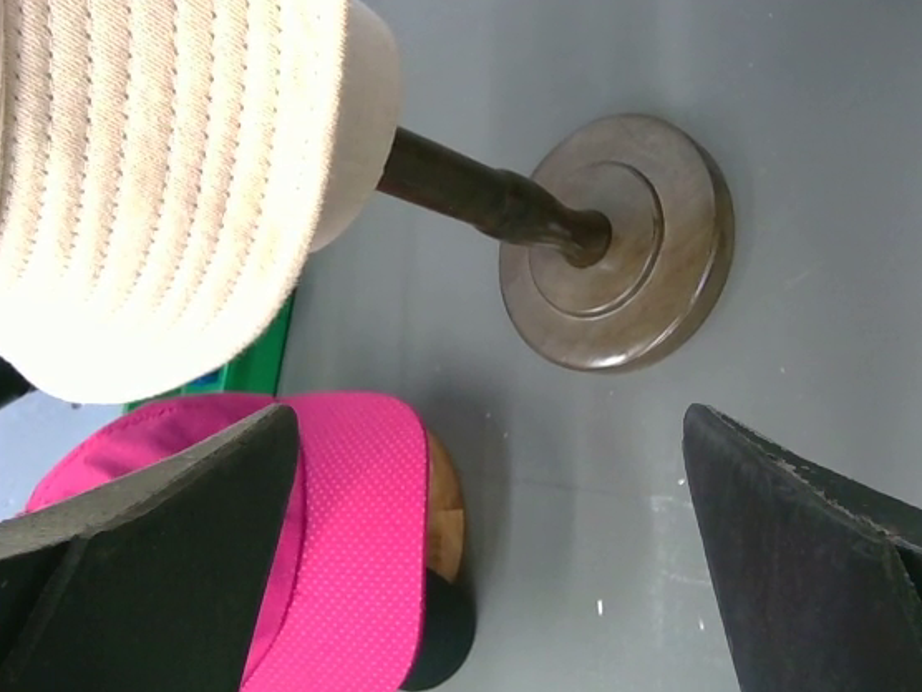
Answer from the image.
the beige bucket hat sideways distance from gripper = 0.057 metres to the left
